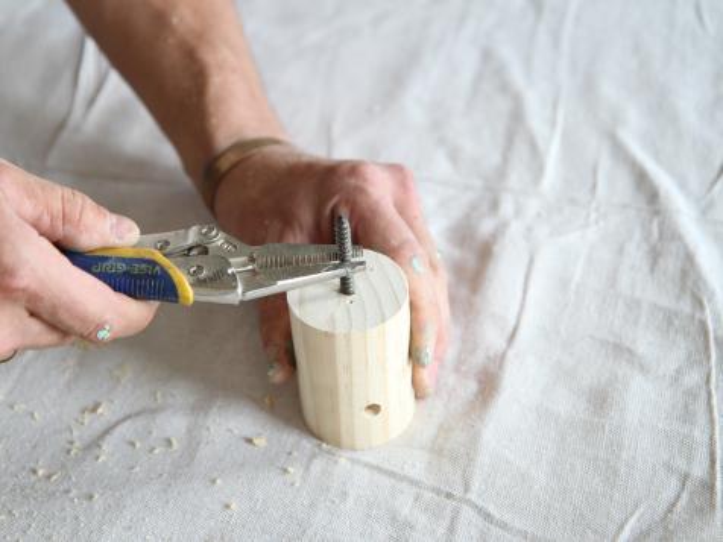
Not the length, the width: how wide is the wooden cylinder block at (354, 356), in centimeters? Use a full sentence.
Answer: The span of the wooden cylinder block at (354, 356) from edge to edge is 5.6 cm.
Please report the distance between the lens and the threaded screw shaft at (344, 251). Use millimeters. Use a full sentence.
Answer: The range from the camera to the threaded screw shaft at (344, 251) is 574 mm.
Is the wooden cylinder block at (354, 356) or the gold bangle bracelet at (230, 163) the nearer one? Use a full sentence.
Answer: Measured from the camera, the closer of the wooden cylinder block at (354, 356) and the gold bangle bracelet at (230, 163) is the wooden cylinder block.
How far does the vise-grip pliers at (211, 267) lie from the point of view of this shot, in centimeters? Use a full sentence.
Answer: The range from the camera to the vise-grip pliers at (211, 267) is 57.7 cm.
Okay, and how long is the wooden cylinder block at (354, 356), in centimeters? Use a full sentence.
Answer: Lengthwise, the wooden cylinder block at (354, 356) comes in at around 10.0 cm.
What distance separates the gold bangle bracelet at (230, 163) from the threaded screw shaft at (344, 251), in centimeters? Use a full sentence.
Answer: In the real scene, the gold bangle bracelet at (230, 163) and the threaded screw shaft at (344, 251) are separated by 18.1 cm, point to point.
